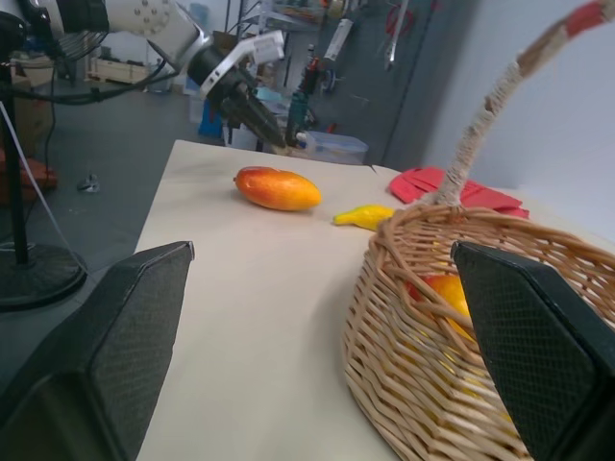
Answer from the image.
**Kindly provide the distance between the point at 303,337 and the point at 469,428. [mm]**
128 mm

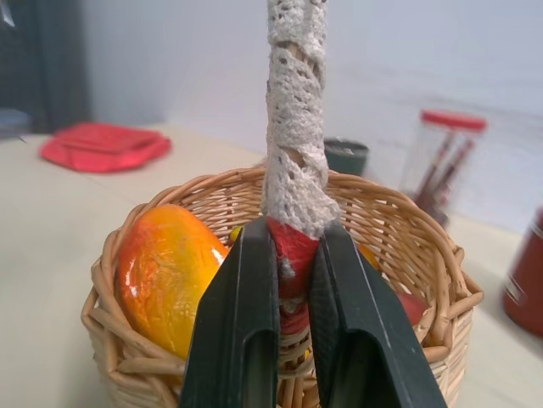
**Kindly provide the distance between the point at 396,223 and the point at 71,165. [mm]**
569 mm

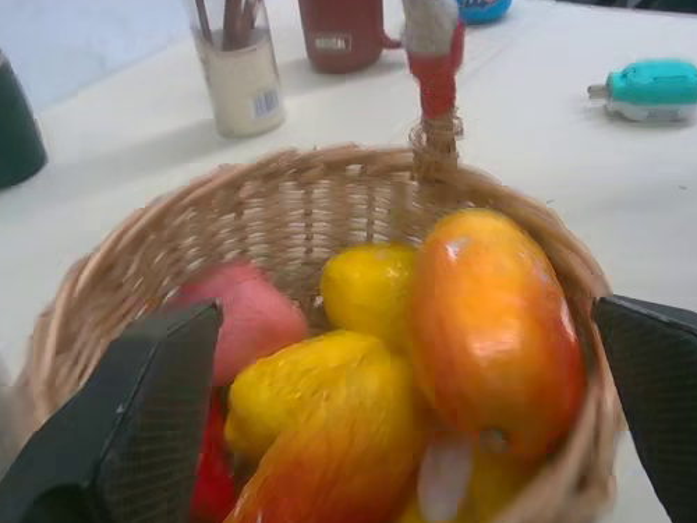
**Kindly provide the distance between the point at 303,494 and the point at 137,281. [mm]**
112 mm

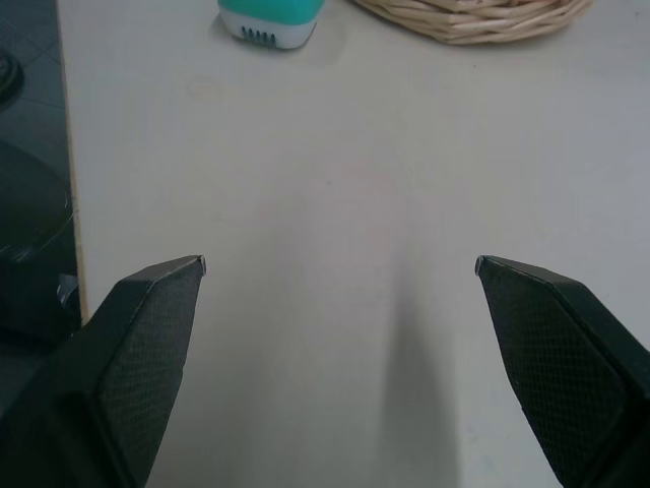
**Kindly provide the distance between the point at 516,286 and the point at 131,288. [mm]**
76 mm

